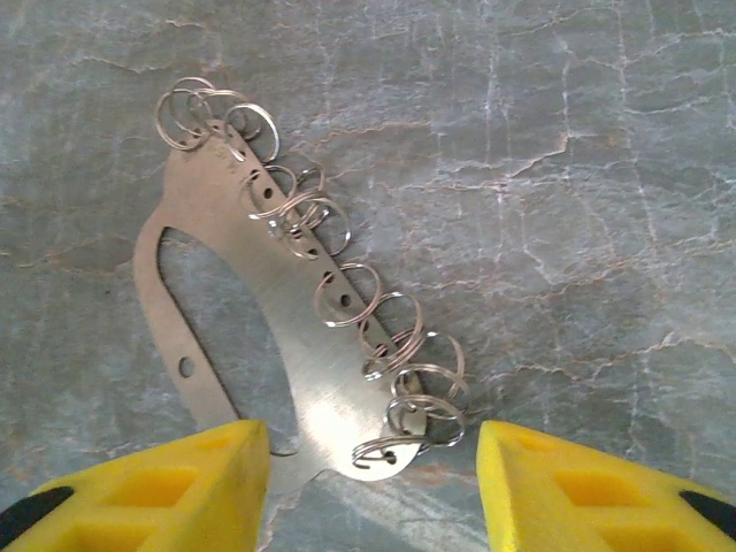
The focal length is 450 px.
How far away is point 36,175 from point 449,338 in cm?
22.6

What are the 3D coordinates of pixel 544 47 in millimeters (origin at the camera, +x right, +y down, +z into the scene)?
(50, -66, 130)

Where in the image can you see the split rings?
[345,299]

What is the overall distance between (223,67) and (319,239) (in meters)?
0.09

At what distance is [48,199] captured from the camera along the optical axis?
220mm

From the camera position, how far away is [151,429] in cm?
17.8

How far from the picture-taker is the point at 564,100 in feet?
0.42

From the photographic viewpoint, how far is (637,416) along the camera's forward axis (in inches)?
4.41

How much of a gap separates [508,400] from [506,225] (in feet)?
0.16

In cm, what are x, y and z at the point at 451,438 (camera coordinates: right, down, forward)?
(2.3, 4.8, 13.0)

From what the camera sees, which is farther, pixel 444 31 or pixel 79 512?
pixel 444 31

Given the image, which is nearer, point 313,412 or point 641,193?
point 641,193

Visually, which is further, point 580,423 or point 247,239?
point 247,239

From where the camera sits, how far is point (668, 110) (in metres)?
0.12

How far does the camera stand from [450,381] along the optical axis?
0.432ft

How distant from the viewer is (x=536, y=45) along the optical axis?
131 millimetres

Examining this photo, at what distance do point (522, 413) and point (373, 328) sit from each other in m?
0.05

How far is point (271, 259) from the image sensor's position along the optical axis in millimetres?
160
